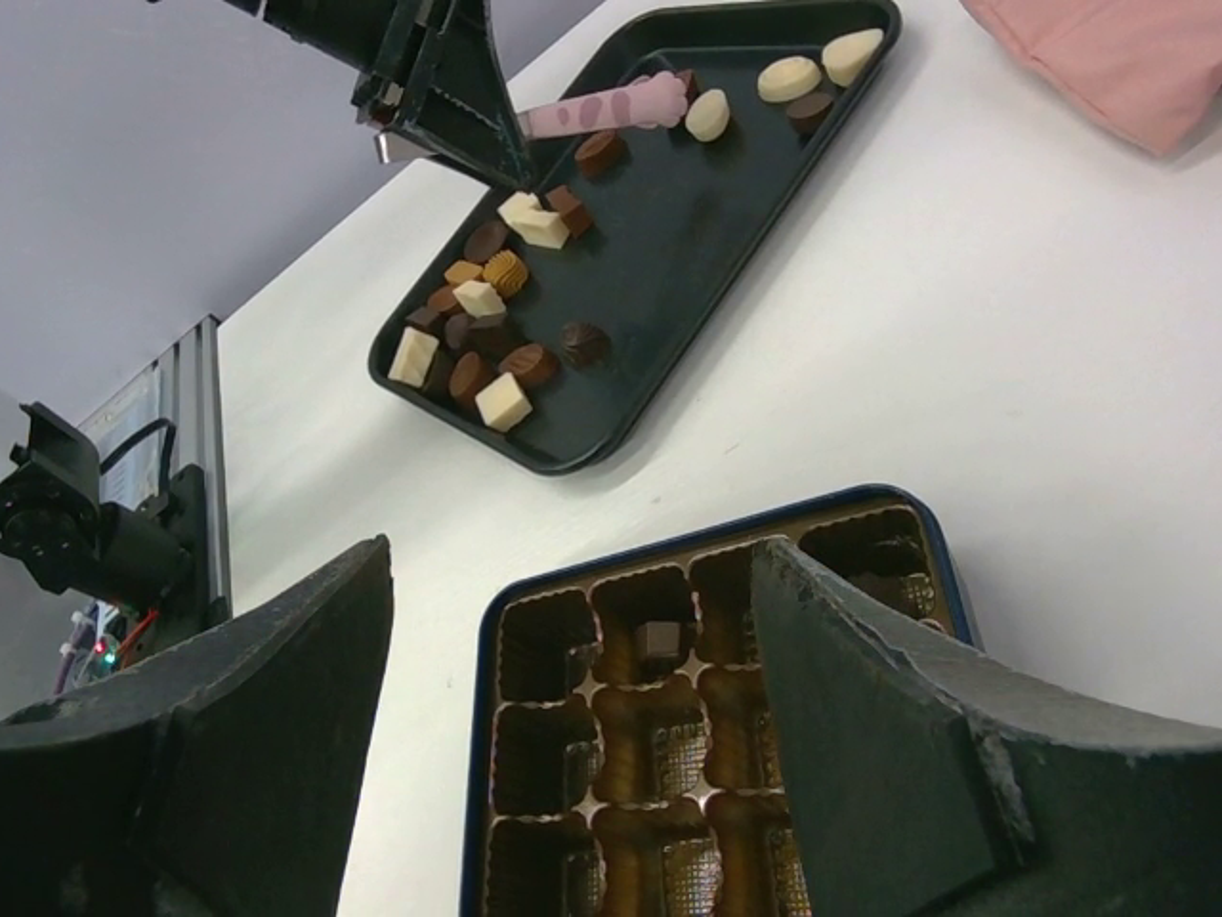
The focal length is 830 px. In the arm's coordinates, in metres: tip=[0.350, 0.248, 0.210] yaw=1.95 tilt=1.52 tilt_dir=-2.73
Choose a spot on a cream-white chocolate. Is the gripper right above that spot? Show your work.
Cream-white chocolate: at (501, 400)
Where the gripper would land: (847, 795)
Offset right in the image: about -0.153 m
Offset up in the image: about 0.233 m
Image right, in the arm's axes = (cos(yaw), sin(yaw)) = (cos(1.95), sin(1.95)) = (-0.370, 0.929)
Image up, in the arm's axes = (-sin(yaw), cos(yaw)) = (-0.929, -0.370)
Move = offset right * image right + offset up * image up = -0.153 * (-0.370, 0.929) + 0.233 * (-0.929, -0.370) = (-0.160, -0.228) m
Target = tip + move = (0.350, 0.248) + (-0.160, -0.228) = (0.190, 0.020) m
Length of the move = sqrt((-0.160)^2 + (-0.228)^2) = 0.279 m
Lined up (within 0.02 m)? 0.279 >= 0.02, so no
